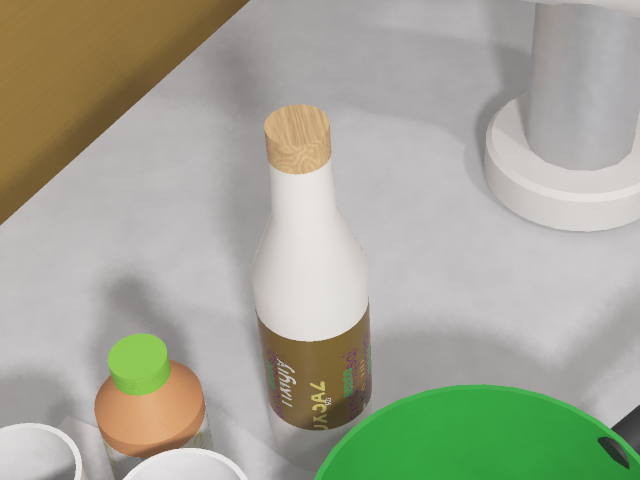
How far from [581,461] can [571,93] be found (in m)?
0.265

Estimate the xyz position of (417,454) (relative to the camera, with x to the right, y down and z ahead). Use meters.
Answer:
(0.052, 0.113, 0.608)

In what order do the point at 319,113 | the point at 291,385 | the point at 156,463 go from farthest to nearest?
the point at 291,385
the point at 156,463
the point at 319,113

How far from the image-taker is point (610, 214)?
0.779m

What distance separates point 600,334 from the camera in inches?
28.60

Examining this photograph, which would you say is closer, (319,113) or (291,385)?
(319,113)

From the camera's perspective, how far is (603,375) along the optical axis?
27.68 inches

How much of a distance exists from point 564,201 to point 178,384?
12.42 inches

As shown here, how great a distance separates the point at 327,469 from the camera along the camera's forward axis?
0.551m

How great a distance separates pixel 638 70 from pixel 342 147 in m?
0.233

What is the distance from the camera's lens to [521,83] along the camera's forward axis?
3.014ft

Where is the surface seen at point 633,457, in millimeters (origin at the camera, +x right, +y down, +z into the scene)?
(149, 103, 545)

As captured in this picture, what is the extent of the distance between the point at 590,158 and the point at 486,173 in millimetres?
81

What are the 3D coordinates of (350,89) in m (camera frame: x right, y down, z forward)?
(0.025, -0.121, 0.925)

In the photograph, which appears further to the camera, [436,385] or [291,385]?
[436,385]

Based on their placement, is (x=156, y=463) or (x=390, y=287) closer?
(x=156, y=463)

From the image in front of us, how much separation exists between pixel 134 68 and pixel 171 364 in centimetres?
64.2

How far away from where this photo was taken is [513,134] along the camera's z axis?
2.685 ft

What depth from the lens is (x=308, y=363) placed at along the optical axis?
596 mm

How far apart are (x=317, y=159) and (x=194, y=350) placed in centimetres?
25.0

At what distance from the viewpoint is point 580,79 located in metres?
0.735

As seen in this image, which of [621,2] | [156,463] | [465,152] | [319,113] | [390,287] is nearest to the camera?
[319,113]

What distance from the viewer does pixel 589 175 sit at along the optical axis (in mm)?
783
